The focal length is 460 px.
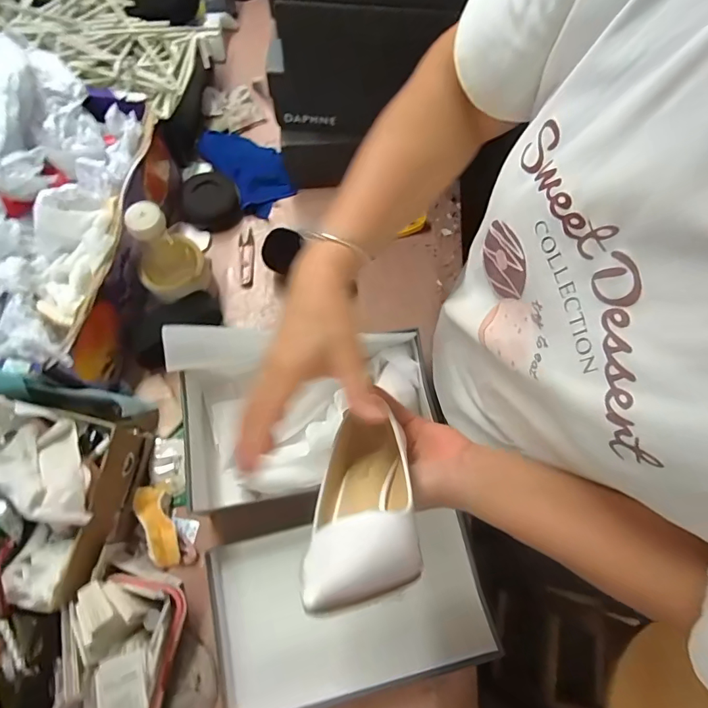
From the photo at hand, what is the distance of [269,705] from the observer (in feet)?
1.594

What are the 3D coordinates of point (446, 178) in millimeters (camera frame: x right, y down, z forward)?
(79, -150, 391)

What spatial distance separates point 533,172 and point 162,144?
1.929 ft

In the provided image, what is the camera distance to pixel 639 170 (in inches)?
8.16

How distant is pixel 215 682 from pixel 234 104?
2.785 ft

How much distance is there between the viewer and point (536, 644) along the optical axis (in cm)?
108.1

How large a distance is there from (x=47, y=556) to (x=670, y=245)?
575 mm

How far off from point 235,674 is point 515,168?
0.575 m

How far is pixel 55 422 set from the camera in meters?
0.502

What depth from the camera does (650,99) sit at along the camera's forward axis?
20.2cm

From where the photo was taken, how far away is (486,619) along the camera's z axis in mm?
532

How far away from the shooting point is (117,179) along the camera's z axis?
58.7 cm

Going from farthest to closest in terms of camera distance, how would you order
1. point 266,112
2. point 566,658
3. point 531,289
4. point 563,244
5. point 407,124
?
1. point 566,658
2. point 266,112
3. point 407,124
4. point 531,289
5. point 563,244

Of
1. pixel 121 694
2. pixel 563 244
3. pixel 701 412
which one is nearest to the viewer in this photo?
pixel 701 412

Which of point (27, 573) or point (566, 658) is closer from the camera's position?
point (27, 573)

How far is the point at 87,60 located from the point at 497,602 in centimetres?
140.6

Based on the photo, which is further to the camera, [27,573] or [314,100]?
[314,100]

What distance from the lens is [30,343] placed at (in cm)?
47.1

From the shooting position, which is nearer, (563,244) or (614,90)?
(614,90)

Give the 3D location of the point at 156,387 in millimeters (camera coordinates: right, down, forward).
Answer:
(-267, 45, 616)

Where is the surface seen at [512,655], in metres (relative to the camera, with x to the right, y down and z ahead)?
(0.372, 0.709, 1.071)

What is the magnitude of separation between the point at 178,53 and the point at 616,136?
28.45 inches

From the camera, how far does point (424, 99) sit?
363mm
